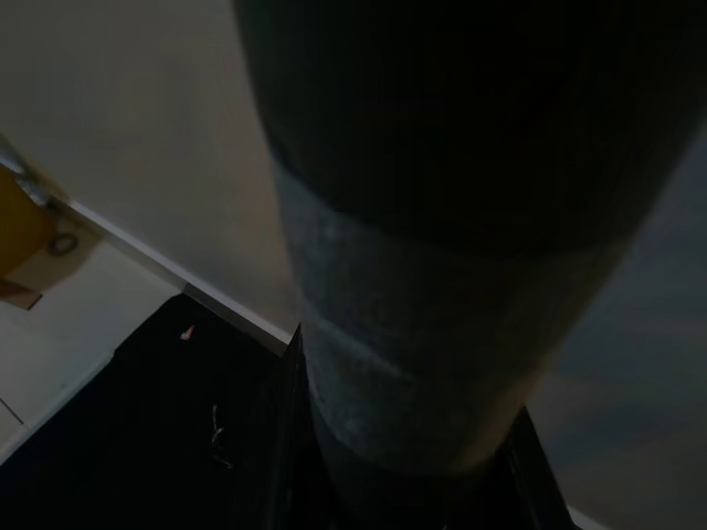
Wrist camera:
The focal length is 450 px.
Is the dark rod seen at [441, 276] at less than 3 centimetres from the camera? no
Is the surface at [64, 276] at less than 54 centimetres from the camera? no
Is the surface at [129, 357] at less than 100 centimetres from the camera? yes
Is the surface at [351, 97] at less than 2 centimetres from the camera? no
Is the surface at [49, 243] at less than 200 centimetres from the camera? yes
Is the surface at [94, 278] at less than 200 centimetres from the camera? yes
